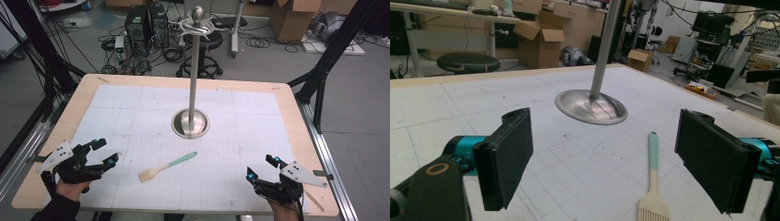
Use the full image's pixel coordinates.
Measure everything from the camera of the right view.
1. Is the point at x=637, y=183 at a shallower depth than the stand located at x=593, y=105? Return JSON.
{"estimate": true}
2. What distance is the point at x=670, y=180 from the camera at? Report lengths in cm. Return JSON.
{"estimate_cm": 25.8}
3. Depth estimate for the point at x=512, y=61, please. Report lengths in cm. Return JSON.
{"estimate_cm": 259.7}
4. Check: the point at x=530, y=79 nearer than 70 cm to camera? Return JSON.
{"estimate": true}
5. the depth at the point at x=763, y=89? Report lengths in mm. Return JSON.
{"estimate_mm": 3486}
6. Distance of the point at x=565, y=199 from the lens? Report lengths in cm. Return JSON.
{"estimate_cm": 20.5}
